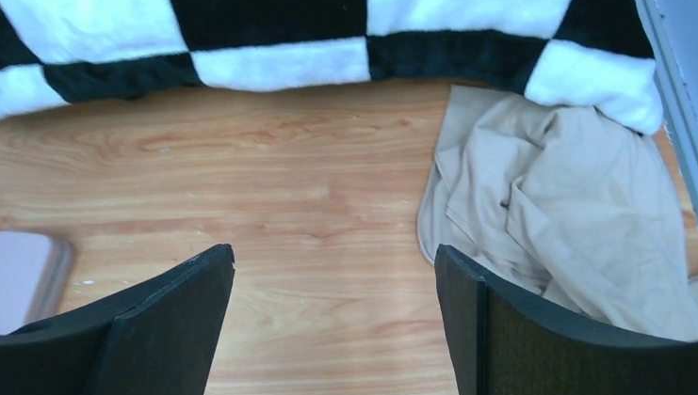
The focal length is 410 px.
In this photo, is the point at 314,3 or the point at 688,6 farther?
the point at 688,6

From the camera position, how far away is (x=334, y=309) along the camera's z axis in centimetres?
36.6

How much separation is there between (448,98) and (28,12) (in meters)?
0.380

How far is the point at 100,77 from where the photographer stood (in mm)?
360

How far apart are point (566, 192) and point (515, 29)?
0.447ft

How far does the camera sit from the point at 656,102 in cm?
33.1

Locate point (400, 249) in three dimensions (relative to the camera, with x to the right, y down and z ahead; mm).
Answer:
(49, 49, 381)

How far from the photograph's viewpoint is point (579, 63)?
314 millimetres

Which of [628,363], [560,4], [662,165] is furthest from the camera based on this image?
[662,165]

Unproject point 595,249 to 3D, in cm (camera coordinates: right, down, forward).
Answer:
(19.9, 4.2, 32.3)

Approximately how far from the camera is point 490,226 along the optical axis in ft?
1.129

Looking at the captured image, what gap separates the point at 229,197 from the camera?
412 millimetres

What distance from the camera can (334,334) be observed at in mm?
359

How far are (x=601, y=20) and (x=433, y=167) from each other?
17.7 centimetres

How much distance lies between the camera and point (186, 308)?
4.26 inches

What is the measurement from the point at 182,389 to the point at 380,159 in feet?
1.089

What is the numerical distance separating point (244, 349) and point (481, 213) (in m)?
0.241

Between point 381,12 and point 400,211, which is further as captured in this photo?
point 400,211

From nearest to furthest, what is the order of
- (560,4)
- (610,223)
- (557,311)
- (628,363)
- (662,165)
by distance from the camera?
1. (628,363)
2. (557,311)
3. (560,4)
4. (610,223)
5. (662,165)

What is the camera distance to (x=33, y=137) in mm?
453

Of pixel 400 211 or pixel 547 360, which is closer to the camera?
pixel 547 360

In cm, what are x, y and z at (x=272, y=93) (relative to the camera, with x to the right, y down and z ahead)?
(-8.5, -11.6, 45.2)

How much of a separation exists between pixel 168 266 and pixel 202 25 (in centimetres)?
22.3
